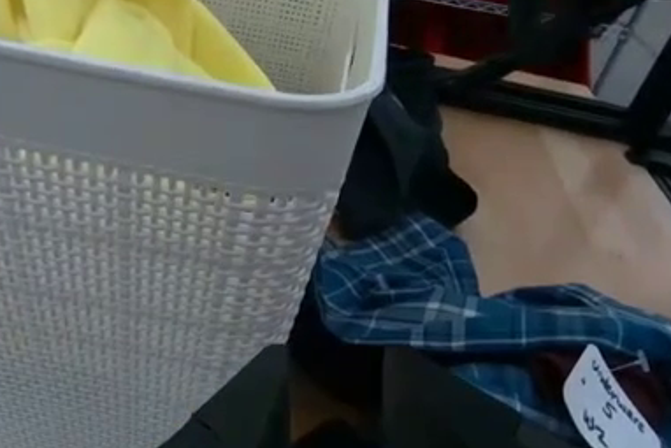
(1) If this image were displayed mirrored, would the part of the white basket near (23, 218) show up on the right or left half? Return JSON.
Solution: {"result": "right"}
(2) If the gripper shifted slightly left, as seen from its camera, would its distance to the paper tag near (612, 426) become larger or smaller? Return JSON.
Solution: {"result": "larger"}
